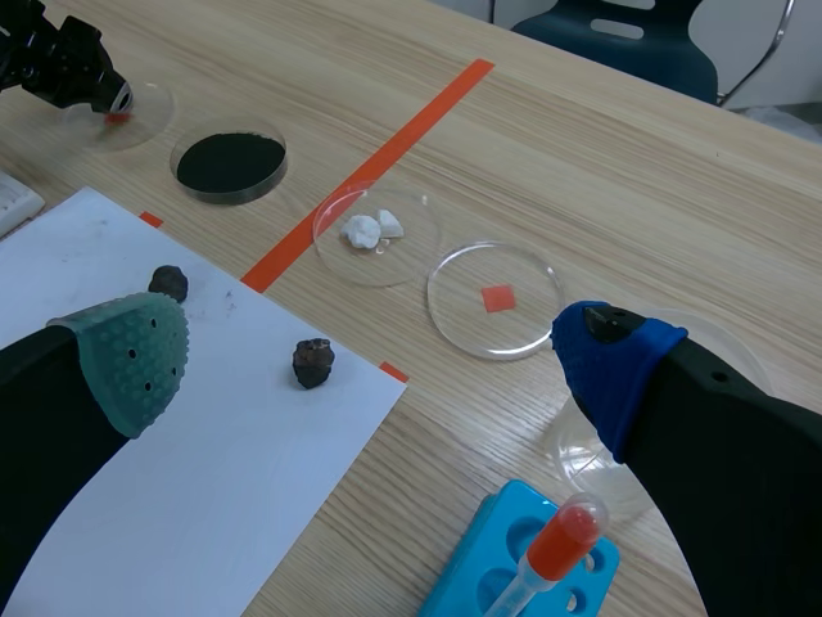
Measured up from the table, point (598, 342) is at 7.7 inches.
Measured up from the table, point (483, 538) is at 1.2 inches.
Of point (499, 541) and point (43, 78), point (499, 541) is lower.
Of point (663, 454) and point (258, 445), point (663, 454) is higher.
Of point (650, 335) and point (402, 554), point (650, 335) is higher.
